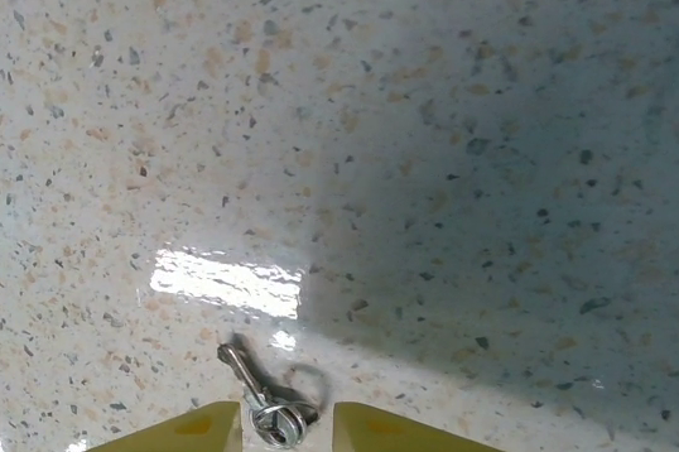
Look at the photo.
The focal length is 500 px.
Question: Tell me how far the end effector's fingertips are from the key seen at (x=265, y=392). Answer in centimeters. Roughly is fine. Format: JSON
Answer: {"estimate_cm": 3}

